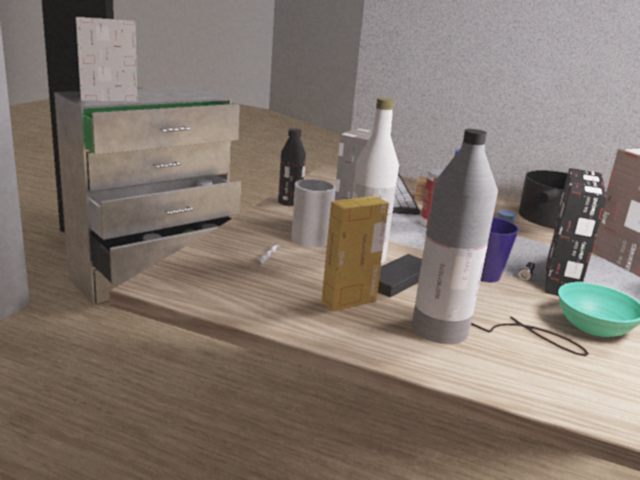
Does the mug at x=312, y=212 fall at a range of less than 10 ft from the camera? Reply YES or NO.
YES
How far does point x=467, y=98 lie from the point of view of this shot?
approx. 5.9 ft
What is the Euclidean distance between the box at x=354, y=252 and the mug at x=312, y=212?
approx. 0.8 ft
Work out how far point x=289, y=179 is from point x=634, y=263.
approx. 2.4 ft
